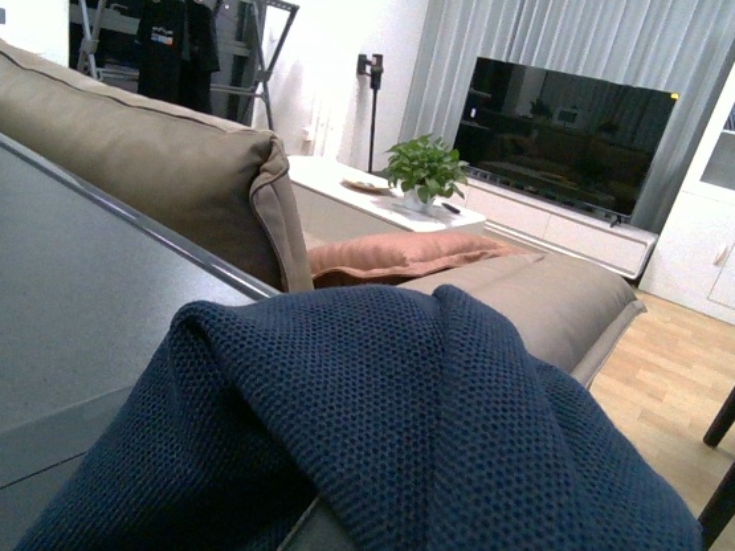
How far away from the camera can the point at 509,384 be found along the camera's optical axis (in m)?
0.068

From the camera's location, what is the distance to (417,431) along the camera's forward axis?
0.065m

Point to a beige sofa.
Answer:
[151, 163]

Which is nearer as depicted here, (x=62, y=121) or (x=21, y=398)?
(x=21, y=398)

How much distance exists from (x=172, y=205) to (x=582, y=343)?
65.8 cm

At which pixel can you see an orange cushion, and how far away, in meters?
(388, 254), 1.104 meters

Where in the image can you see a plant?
(421, 168)

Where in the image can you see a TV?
[560,129]

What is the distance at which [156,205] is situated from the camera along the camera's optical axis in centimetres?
65.9

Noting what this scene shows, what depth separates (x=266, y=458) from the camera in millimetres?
77

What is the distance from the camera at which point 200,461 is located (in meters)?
0.075

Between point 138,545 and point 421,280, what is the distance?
85.0cm

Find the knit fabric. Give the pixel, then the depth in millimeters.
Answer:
(415, 441), 64 millimeters

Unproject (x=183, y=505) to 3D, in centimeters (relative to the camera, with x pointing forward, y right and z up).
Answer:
(7.6, -2.7, -3.3)

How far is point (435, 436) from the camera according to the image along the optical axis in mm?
64

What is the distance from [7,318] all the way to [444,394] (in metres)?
0.245

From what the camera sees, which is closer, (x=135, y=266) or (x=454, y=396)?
(x=454, y=396)

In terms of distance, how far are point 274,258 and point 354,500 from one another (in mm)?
627

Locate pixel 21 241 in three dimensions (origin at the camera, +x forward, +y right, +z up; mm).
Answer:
(325, -212, 21)

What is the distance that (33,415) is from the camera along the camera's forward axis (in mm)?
187

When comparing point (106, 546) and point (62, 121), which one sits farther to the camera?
point (62, 121)

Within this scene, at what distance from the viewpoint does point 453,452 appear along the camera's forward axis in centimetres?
6.1
